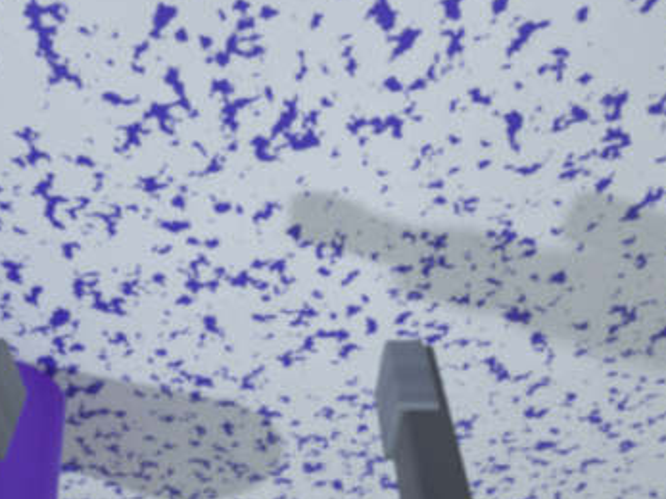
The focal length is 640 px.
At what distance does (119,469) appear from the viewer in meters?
0.330

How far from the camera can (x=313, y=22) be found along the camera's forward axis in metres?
0.188

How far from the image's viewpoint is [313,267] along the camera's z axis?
0.826ft

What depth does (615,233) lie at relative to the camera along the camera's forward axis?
10.14 inches

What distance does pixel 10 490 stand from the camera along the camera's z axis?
22.5 centimetres

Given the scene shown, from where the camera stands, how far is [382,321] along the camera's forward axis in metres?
0.276

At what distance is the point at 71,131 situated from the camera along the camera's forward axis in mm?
201

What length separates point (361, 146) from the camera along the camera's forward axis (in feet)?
0.716

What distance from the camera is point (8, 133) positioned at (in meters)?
0.199
